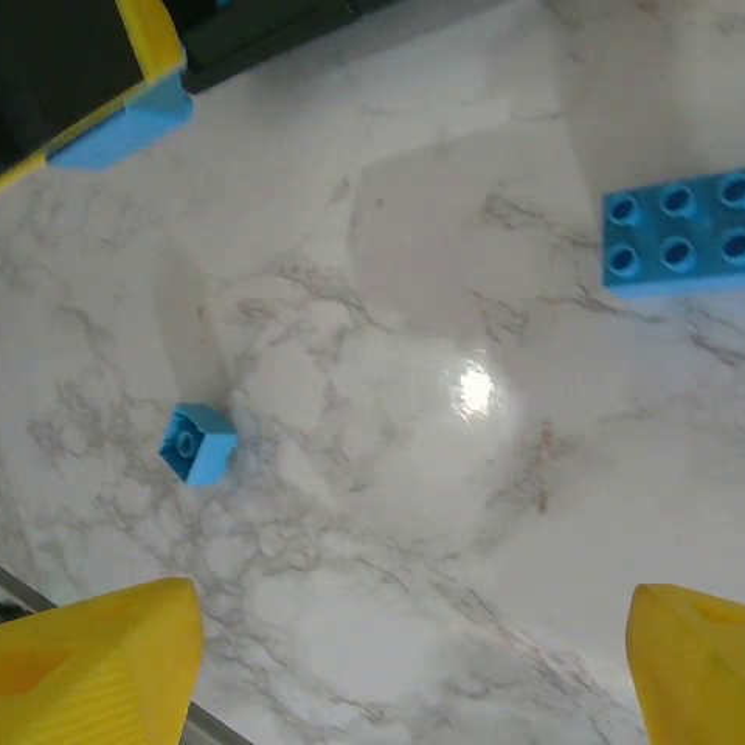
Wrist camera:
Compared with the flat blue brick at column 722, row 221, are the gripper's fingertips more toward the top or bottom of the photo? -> bottom
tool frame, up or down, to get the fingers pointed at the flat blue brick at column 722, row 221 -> up
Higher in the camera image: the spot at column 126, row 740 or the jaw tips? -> the jaw tips
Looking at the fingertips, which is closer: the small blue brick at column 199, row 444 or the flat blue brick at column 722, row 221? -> flat blue brick
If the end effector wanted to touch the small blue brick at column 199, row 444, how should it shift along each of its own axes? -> left: 10.9 cm, down: 8.7 cm, forward: 19.4 cm
